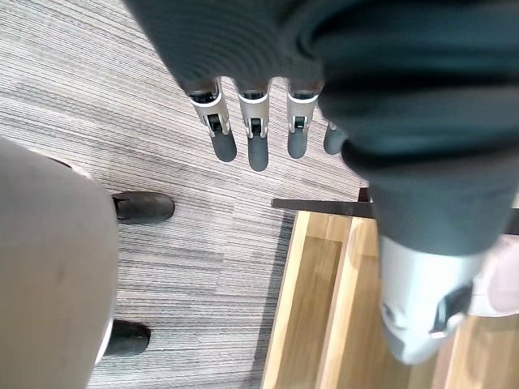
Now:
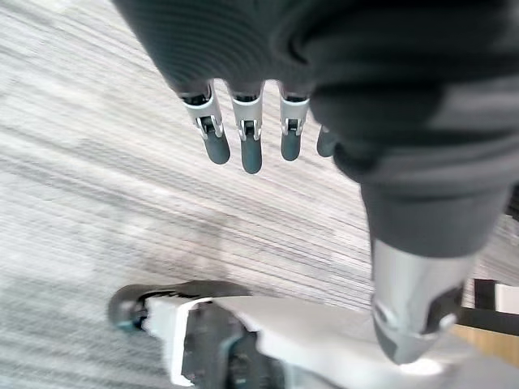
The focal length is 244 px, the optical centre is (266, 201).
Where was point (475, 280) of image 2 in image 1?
[360, 189]
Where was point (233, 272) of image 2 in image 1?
[159, 185]
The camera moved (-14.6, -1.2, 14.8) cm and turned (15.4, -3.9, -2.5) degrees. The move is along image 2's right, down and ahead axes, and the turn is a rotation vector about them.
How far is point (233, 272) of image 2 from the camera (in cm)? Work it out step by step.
Match in image 1: (159, 185)
Lens distortion: small
Corrected for the turn = (159, 185) rotated by (-15.4, 3.9, 2.5) degrees = (176, 247)
Shift in x = 176 - 233 = -57 px
Pixels from centre = 176 - 266 = -90 px
Depth = (focal length * move right - pixels from centre * move ahead) / shift = (244 * (-14.6) - (-90) * 14.8) / (-57) = (-3562.4 - (-1332)) / (-57) = -2230.4 / (-57) = 39.1 cm
